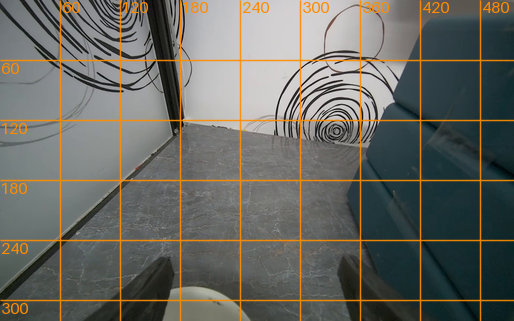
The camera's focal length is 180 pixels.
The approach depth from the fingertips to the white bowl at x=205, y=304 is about 0.012 m.
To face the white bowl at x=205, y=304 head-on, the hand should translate 0.037 m left and 0.060 m down.
